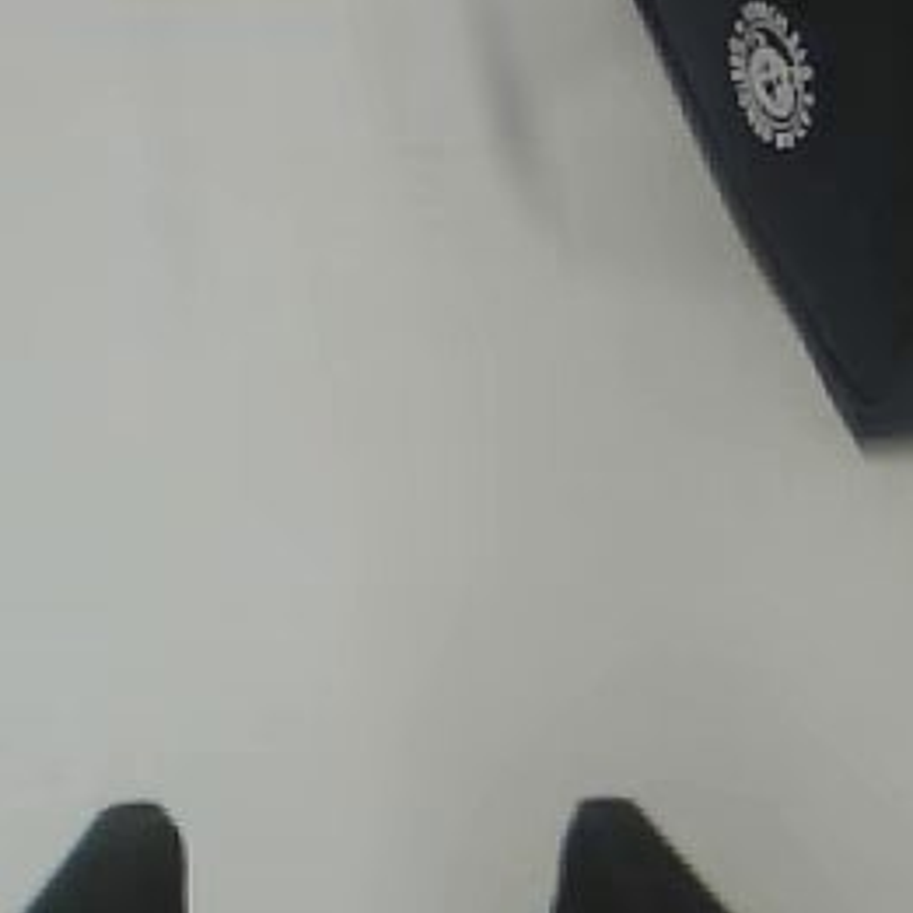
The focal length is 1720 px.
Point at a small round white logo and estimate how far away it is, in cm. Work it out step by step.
Pixel: (771, 71)
Edge pixels: (771, 5), (771, 145)
Size in pixels = 145 - 5 = 140 px
Physical size ~ 3.4 cm
Depth = focal length * physical size / size in pixels = 1720 * 3.4 / 140 = 41.8 cm
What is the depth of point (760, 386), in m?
0.43
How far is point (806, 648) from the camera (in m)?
0.39
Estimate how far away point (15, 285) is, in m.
0.48
